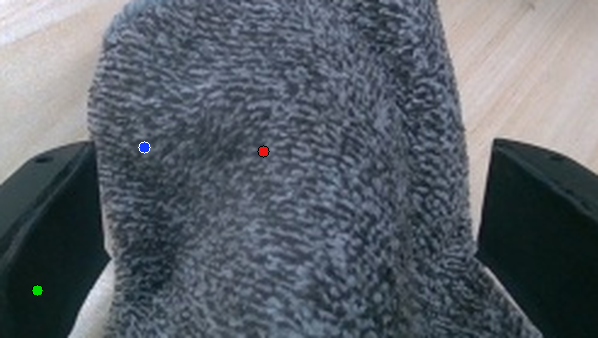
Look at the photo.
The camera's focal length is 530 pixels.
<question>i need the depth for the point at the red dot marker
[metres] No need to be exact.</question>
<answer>approx. 0.10 meters</answer>
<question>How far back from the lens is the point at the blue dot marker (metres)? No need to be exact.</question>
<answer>approx. 0.11 meters</answer>
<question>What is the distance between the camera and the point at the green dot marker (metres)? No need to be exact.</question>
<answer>approx. 0.07 meters</answer>
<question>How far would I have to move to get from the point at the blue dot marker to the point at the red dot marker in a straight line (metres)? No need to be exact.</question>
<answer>approx. 0.03 meters</answer>
